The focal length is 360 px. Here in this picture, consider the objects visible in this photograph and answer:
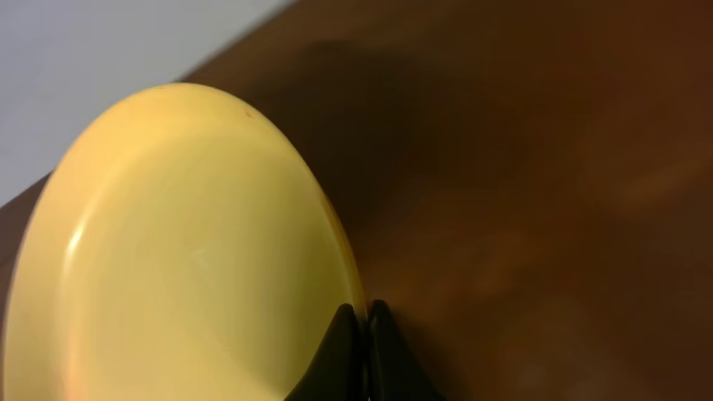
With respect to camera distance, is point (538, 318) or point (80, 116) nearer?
point (538, 318)

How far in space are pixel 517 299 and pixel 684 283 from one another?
101 mm

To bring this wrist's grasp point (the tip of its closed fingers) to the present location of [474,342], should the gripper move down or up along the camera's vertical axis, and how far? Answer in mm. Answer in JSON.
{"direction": "down", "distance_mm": 67}

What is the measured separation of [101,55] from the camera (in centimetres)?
33.2

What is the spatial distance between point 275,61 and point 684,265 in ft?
1.24

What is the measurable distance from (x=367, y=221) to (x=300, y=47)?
0.20 metres

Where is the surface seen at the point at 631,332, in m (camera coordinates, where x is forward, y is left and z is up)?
(0.231, -0.179, -0.086)

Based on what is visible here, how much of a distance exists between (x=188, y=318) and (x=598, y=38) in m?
0.35

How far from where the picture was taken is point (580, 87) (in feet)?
0.93

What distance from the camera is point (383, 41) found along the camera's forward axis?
0.35 m

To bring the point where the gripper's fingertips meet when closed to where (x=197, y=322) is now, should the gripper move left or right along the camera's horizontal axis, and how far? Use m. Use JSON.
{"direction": "left", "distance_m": 0.056}

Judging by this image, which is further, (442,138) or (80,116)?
(80,116)

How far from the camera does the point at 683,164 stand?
0.816 ft

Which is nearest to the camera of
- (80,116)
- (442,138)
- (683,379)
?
(683,379)

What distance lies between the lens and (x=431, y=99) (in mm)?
316

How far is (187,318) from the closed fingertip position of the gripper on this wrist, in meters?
0.07

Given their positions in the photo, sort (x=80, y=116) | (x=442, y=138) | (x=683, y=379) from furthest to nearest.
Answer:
1. (x=80, y=116)
2. (x=442, y=138)
3. (x=683, y=379)

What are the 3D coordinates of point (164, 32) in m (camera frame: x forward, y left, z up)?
(0.341, 0.180, 0.158)

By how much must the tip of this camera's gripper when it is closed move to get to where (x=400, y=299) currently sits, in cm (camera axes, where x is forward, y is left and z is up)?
(18.3, -3.6, -4.2)

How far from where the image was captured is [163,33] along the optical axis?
1.119 feet

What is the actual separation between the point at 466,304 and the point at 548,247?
7.2 cm

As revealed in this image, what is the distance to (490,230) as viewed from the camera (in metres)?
0.27

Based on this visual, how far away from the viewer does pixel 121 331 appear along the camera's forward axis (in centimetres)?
13.9

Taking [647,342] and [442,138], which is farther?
[442,138]

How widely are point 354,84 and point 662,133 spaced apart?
9.63 inches

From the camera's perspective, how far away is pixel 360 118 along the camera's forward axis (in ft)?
1.09

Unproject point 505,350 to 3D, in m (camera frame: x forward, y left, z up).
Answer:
(0.248, -0.105, -0.105)
